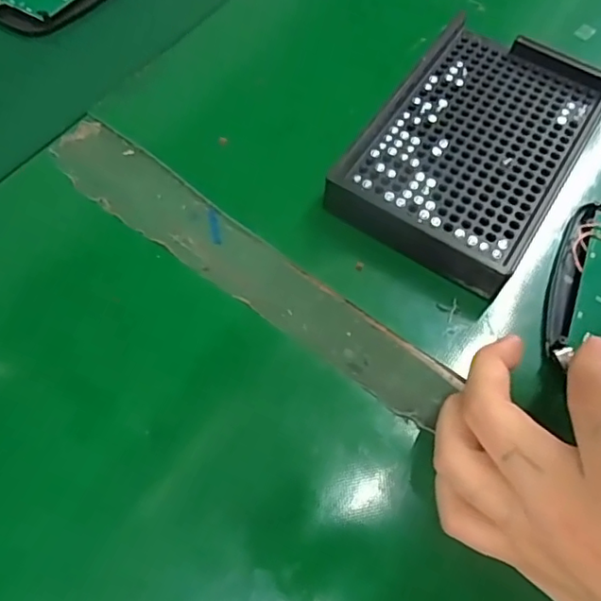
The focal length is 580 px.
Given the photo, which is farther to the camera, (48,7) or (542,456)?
(48,7)

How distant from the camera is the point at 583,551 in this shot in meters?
0.17

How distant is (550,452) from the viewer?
0.609 feet

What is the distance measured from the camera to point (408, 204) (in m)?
0.27

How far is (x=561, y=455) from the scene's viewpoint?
0.609ft

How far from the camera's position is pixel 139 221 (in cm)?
27.2

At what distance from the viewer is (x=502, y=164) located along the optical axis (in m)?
0.28

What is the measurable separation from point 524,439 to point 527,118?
0.574 feet

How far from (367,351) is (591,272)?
0.11 metres

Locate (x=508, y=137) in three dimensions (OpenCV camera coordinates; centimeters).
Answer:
(10.2, -8.0, 28.4)

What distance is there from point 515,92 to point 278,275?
0.519 feet

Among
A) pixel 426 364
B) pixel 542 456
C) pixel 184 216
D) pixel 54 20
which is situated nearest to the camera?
pixel 542 456

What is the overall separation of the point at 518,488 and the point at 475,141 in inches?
6.61

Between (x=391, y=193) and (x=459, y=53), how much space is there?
0.10 metres

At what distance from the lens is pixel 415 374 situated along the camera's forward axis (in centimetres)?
24.5

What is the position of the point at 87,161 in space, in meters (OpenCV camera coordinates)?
(-0.106, -0.069, 0.285)

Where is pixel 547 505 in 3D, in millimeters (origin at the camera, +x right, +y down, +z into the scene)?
(75, 62, 180)

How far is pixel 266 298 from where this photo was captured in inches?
10.12

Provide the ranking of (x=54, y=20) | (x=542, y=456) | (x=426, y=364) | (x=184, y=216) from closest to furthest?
(x=542, y=456) < (x=426, y=364) < (x=184, y=216) < (x=54, y=20)

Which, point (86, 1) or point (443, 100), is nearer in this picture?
point (443, 100)

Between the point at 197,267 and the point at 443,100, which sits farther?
the point at 443,100

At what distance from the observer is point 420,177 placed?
0.27 meters

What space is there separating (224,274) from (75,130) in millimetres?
116
